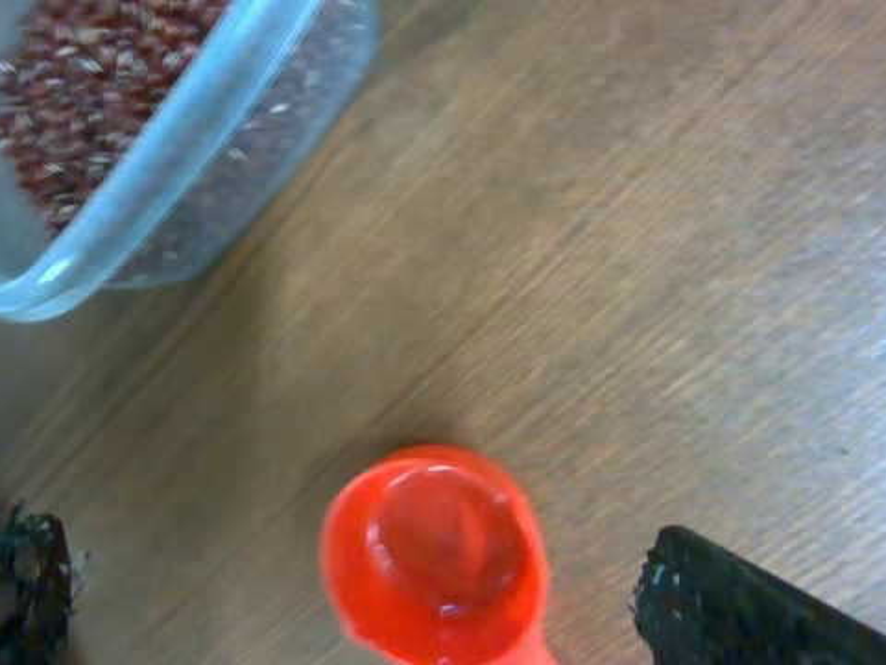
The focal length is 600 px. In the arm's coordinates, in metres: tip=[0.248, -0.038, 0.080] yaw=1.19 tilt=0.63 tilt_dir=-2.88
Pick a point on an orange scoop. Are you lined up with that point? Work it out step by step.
Orange scoop: pixel (432, 555)
Going straight down, the gripper lands at: (480, 473)
Gap right in the image ≈ -0.016 m
Gap up in the image ≈ -0.027 m
Image right, in the arm's axes = (cos(yaw), sin(yaw)) = (cos(1.19), sin(1.19)) = (0.372, 0.928)
Image up, in the arm's axes = (-sin(yaw), cos(yaw)) = (-0.928, 0.372)
Move = gap right * image right + gap up * image up = -0.016 * (0.372, 0.928) + (-0.027) * (-0.928, 0.372) = (0.019, -0.025) m
Goal = tip + move = (0.248, -0.038) + (0.019, -0.025) = (0.267, -0.063) m
Length of the move = sqrt(0.019^2 + (-0.025)^2) = 0.031 m
Lined up (within 0.02 m)? 0.031 >= 0.02, so no
